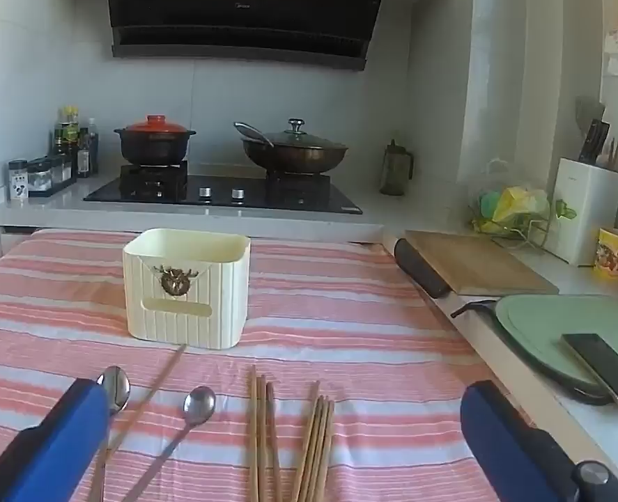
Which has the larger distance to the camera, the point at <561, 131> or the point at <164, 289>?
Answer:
The point at <561, 131>.
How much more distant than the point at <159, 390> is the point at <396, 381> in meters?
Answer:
0.070 m.
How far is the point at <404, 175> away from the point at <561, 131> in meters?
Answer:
0.608 m.
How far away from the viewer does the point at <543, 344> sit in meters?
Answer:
0.489 m.
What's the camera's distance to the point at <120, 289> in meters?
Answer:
0.671 m.
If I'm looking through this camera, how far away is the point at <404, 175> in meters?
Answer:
1.455 m.
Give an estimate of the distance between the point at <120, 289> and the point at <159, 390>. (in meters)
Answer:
0.283 m.
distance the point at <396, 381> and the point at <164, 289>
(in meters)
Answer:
0.318 m.
